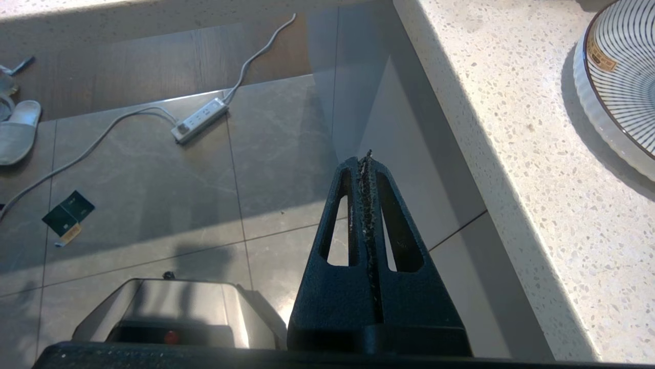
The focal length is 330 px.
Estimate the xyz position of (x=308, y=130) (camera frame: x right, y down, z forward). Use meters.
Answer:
(-0.074, -0.189, 1.156)

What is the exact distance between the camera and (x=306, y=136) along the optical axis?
1147 millimetres

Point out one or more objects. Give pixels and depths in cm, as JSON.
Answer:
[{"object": "power strip", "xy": [199, 121], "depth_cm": 111.0}, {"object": "striped white dish", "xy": [621, 82], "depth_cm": 22.0}]

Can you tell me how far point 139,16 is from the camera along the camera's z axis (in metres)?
0.288

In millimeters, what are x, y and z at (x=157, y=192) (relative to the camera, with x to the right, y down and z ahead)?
(-543, 25, 1039)

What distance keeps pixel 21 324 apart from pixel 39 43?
37.47 inches

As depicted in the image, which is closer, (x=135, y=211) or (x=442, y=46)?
(x=442, y=46)

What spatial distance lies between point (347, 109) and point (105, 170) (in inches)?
32.41

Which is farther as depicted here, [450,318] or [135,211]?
[135,211]

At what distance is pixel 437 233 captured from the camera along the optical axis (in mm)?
427

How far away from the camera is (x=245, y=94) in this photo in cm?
119.9

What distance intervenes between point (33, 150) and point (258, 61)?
80.6cm

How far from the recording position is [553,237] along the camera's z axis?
20.7 cm

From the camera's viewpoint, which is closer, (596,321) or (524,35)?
(596,321)

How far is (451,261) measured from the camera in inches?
16.02

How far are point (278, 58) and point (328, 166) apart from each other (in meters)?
0.491

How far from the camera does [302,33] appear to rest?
4.347 feet

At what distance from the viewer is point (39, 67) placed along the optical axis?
1.203 metres
